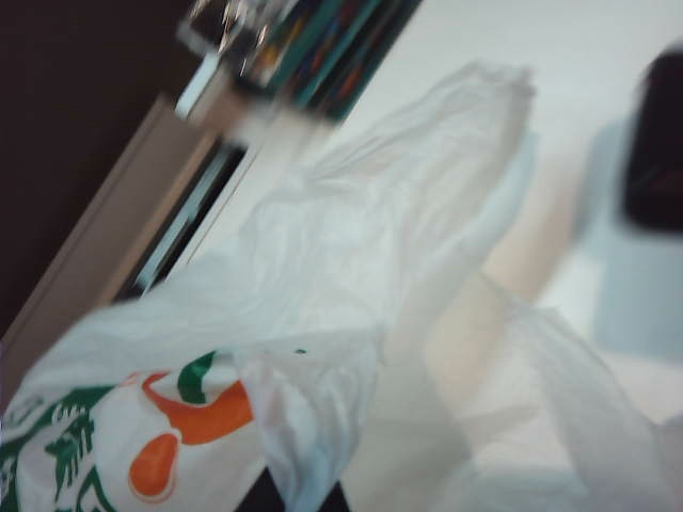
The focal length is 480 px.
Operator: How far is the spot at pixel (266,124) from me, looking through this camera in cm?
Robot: 45.6 centimeters
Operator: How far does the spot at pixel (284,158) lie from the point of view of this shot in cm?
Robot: 42.1 centimeters
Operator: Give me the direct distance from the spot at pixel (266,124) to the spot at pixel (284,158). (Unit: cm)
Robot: 5.6 centimeters
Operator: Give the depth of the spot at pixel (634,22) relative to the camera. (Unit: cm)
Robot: 28.0 centimeters
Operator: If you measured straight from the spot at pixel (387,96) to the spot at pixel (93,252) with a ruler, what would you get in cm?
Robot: 33.1 centimeters
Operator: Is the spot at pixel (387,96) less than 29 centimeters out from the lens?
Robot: Nope
